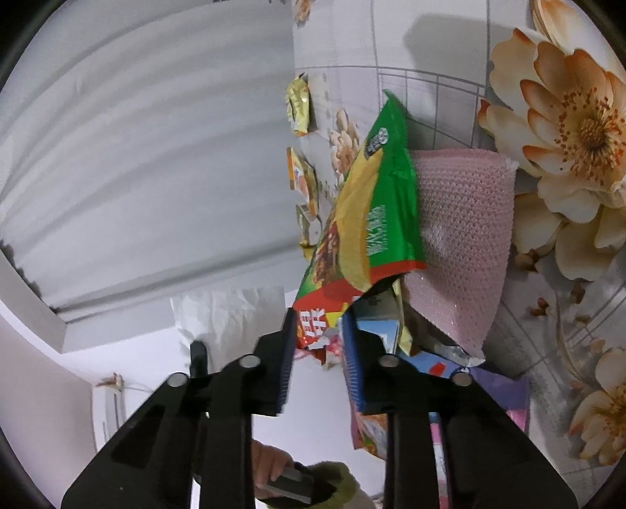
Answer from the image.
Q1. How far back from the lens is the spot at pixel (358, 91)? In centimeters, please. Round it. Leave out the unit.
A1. 16

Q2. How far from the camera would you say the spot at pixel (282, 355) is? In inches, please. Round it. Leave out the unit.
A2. 3

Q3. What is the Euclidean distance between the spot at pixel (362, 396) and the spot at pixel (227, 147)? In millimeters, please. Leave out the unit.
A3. 917

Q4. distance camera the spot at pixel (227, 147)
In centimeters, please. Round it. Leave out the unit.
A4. 78

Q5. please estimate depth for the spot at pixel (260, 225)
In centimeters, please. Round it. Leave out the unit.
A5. 104

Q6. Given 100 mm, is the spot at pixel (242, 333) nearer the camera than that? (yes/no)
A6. No

